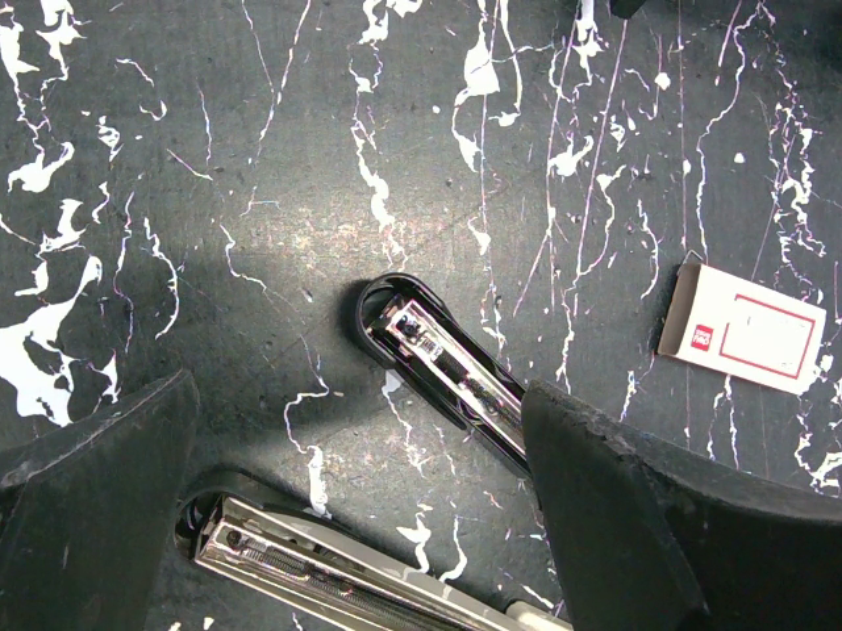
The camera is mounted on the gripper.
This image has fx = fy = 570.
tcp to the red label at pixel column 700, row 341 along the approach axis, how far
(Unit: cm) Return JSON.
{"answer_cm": 5.8}
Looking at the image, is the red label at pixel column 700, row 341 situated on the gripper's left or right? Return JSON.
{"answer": "right"}
